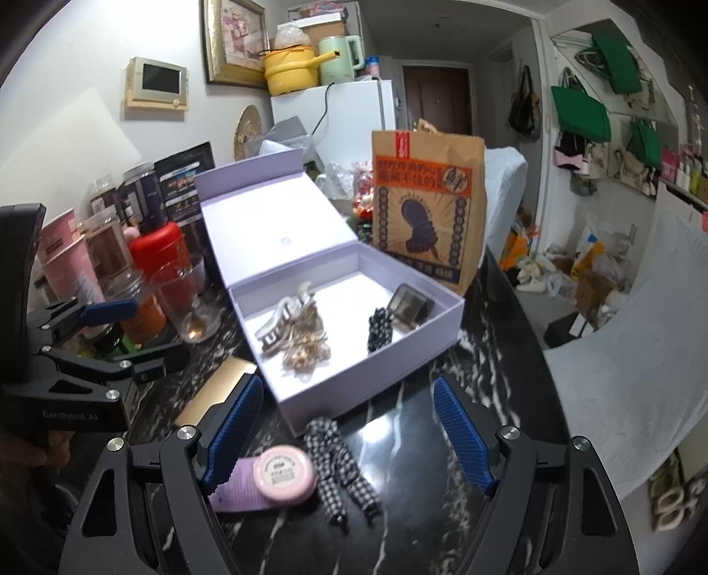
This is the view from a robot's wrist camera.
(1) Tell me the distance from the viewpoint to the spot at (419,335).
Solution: approx. 260mm
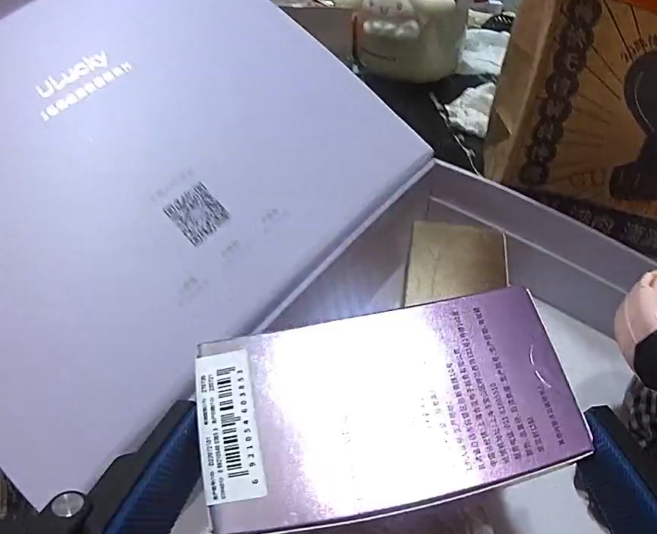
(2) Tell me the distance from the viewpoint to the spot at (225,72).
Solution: approx. 191mm
